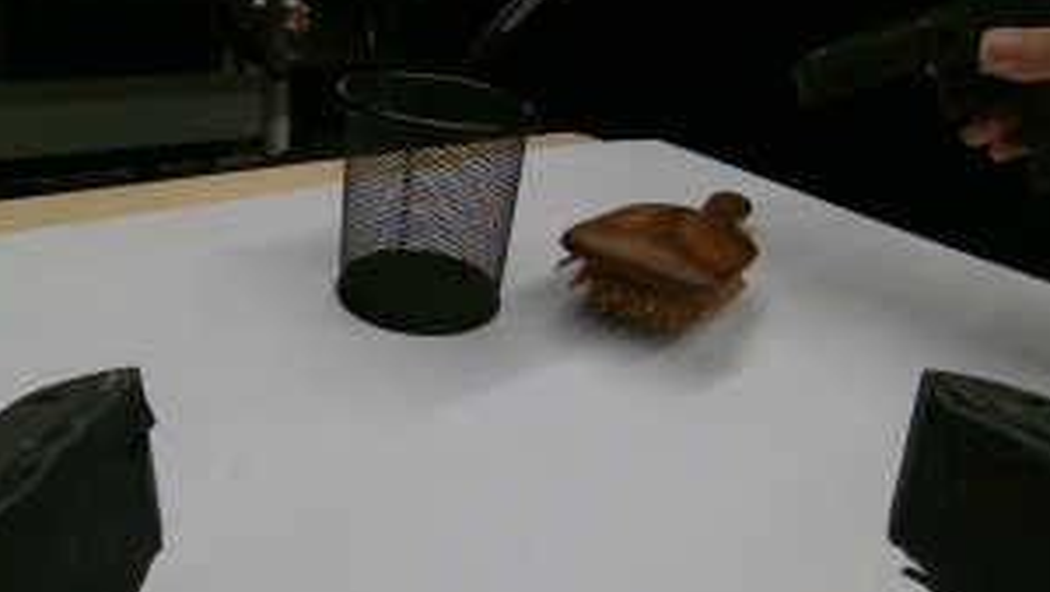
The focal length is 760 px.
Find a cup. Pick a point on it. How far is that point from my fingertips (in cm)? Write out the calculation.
Where the fingertips would meet: at (543, 409), depth ≈ 11.2 cm
Cup: at (428, 260), depth ≈ 33.9 cm
Forward = object depth - fingertip depth = 33.9 - 11.2 = 22.7 cm
Right of the fingertips ≈ -3.1 cm
Down from the fingertips ≈ -6.2 cm
Straight-line distance = sqrt(forward^2 + right^2 + down^2) = sqrt(22.7^2 + (-3.1)^2 + (-6.2)^2) = 23.7 cm
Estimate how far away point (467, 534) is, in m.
0.25
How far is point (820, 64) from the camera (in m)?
0.41
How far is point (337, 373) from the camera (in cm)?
32.1
